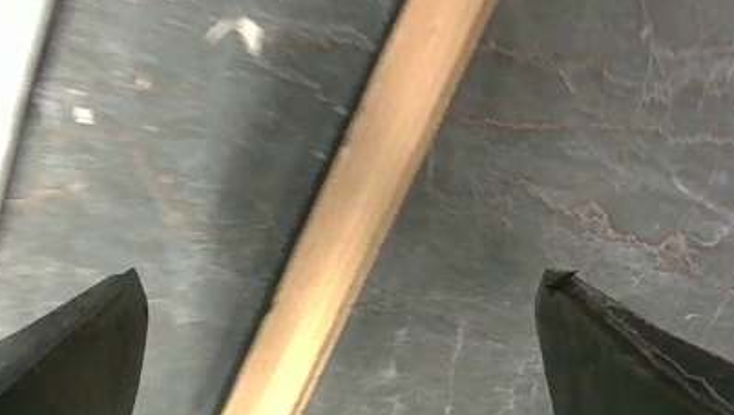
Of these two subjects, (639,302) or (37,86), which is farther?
(639,302)

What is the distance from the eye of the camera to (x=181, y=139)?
0.594 feet

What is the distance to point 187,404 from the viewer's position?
0.196m

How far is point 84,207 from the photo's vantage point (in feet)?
0.598

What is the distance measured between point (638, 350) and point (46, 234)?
13.6cm

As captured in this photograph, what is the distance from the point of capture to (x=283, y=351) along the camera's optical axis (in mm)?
190

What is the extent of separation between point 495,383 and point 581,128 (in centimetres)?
6.7

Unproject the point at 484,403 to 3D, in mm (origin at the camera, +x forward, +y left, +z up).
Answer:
(204, -30, -50)

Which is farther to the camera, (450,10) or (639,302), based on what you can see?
(639,302)

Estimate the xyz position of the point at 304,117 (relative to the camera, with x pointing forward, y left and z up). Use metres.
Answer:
(0.183, 0.015, 0.021)

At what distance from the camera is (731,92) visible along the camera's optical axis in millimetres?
191

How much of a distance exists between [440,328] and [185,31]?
0.308ft

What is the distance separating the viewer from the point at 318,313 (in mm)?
189

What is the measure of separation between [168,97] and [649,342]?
4.65 inches

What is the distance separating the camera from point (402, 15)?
0.586ft

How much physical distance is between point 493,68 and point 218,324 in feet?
0.295

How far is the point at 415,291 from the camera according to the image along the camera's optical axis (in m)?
0.195

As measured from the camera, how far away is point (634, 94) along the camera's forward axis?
0.189m

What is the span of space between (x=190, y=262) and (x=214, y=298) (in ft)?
0.035

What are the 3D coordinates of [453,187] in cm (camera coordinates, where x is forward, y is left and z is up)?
(19.0, -2.1, 0.5)
